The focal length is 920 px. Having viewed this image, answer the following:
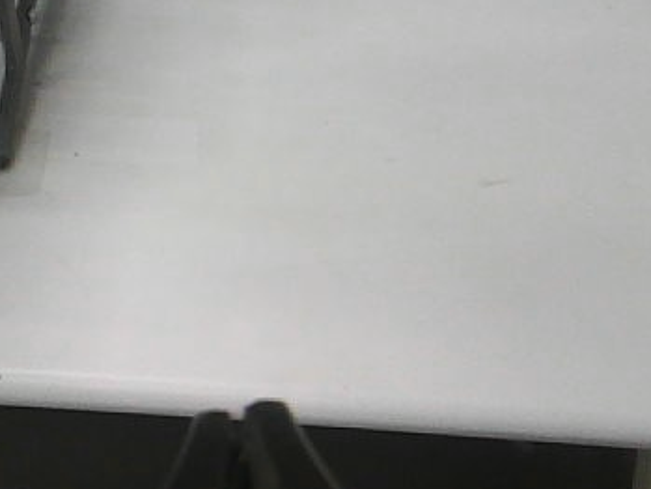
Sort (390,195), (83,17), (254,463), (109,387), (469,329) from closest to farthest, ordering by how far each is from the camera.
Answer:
(254,463) → (109,387) → (469,329) → (390,195) → (83,17)

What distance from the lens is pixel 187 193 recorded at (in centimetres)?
44.5

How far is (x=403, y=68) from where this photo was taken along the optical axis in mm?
506

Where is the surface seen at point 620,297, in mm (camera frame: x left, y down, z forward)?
(-133, 24, 438)

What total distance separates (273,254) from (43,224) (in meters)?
0.110

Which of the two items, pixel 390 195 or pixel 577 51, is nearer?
pixel 390 195

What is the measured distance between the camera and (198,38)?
1.653 feet

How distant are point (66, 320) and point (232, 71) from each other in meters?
0.170

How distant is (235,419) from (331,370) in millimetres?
294

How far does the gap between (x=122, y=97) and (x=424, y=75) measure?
0.163 m

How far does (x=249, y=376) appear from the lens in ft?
1.299

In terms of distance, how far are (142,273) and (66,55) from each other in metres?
0.147

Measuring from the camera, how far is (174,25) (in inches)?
19.99

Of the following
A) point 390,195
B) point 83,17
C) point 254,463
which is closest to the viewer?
point 254,463

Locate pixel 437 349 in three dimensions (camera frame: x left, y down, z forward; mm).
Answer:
(-49, 46, 413)

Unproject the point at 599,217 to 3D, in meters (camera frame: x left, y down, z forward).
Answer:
(-0.132, -0.013, 0.462)

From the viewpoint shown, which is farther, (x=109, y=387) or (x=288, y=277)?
(x=288, y=277)

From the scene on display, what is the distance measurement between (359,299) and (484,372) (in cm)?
6.2

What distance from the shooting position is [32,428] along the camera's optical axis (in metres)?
0.927

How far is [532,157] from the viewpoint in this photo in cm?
47.9

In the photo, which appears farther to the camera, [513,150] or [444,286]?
[513,150]

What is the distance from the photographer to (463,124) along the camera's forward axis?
488mm

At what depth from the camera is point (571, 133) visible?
0.491 metres
